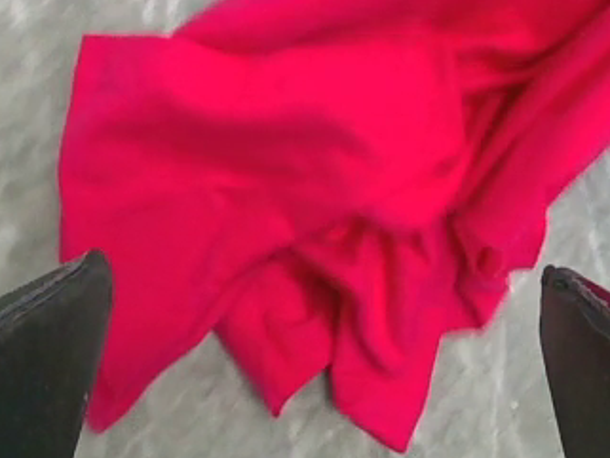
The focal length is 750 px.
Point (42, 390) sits 122 mm from the camera.
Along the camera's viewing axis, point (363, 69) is 310 mm out.
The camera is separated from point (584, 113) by 294 mm.
